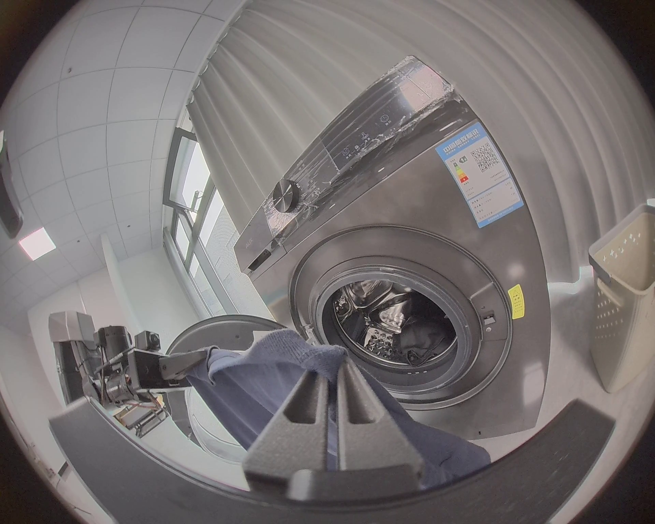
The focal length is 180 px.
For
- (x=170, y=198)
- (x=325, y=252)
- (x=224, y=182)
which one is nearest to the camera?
(x=325, y=252)

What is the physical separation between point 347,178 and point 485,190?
0.581ft

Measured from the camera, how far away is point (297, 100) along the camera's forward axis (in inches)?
29.97

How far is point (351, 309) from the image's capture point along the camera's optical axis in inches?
28.00

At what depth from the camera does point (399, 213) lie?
0.727 feet

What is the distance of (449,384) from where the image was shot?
265 millimetres

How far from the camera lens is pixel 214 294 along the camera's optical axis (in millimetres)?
2528

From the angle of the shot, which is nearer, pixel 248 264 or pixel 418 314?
pixel 248 264

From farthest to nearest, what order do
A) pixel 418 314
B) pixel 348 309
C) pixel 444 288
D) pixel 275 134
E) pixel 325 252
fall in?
pixel 275 134 > pixel 348 309 > pixel 418 314 > pixel 325 252 > pixel 444 288

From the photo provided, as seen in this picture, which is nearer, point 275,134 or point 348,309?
point 348,309

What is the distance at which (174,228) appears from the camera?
110.33 inches

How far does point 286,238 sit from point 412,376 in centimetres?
42.3

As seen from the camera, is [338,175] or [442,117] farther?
[338,175]

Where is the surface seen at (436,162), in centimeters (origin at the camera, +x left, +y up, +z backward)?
(-12.8, 11.7, -17.3)

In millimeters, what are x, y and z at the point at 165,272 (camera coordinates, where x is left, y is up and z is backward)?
(3227, -224, -2744)

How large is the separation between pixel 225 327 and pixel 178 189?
314.6 cm

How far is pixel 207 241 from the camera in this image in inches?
88.92

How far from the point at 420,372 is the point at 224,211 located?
2179mm

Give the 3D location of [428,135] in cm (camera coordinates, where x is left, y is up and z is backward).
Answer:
(-11.9, 14.8, -16.4)

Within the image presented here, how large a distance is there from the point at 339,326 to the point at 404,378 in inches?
8.42

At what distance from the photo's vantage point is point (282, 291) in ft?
1.382

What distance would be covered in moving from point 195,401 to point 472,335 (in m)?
0.596

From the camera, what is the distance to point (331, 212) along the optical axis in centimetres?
27.1
